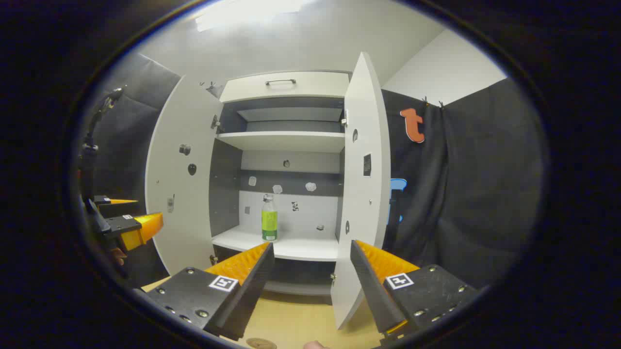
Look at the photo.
shallower of point <245, 276> and point <421, 246>	Point <245, 276>.
lens-to-point <367, 289> distance	3.1 inches.
estimated depth of point <331, 72>	19.3 inches.
estimated 3D distance, point <363, 215> to point <245, 276>	9.1 inches.
direct distance point <217, 205>–point <421, 246>	50.4 inches.
